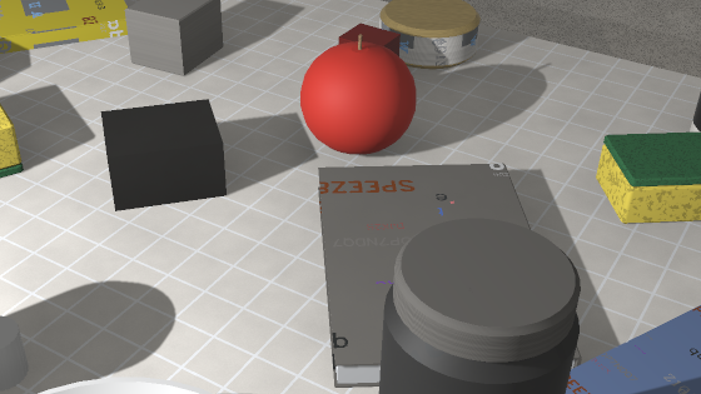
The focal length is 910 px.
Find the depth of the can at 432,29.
748 millimetres
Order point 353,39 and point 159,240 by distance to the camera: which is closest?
point 159,240
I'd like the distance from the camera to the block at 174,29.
724 millimetres
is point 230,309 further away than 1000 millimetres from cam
nope
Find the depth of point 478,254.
313 millimetres
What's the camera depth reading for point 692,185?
578 millimetres
